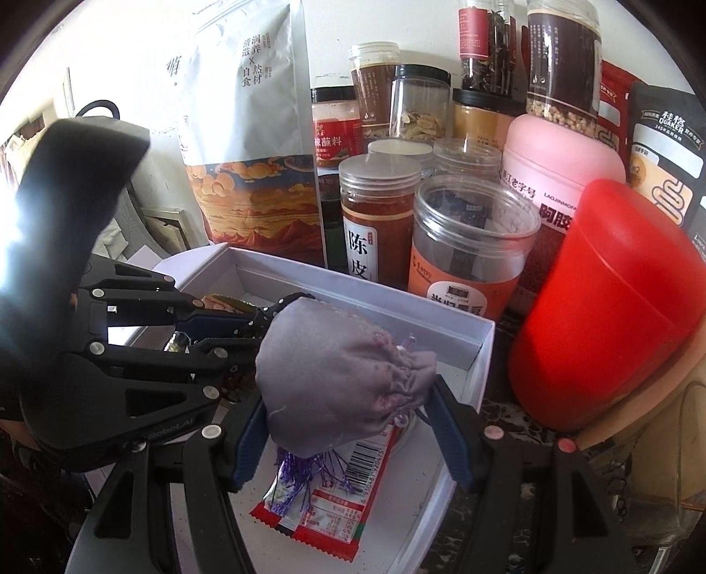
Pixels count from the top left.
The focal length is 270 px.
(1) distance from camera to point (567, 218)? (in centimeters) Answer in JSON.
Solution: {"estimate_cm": 13.2}
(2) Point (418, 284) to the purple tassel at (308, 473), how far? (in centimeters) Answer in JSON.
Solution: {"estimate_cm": 13.8}
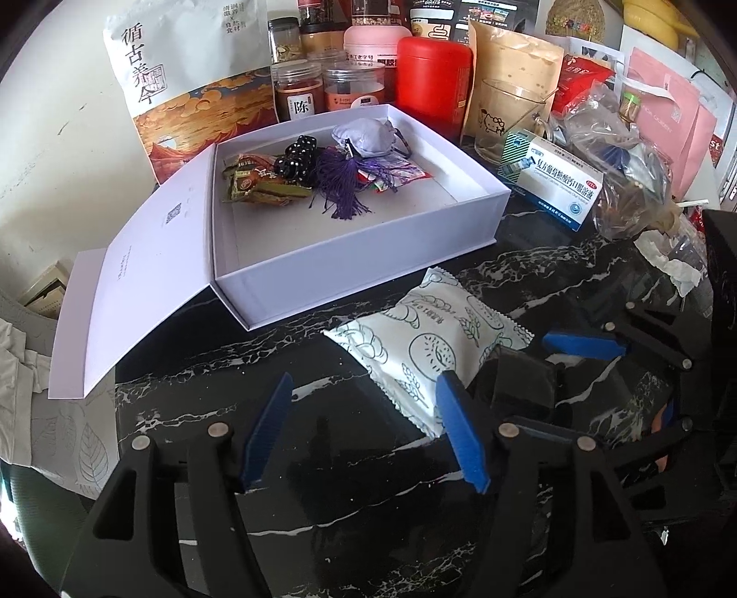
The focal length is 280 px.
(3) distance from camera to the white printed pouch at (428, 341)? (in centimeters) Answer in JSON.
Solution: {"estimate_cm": 14.0}
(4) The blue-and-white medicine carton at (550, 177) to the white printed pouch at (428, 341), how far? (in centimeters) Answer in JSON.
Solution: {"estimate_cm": 25.1}
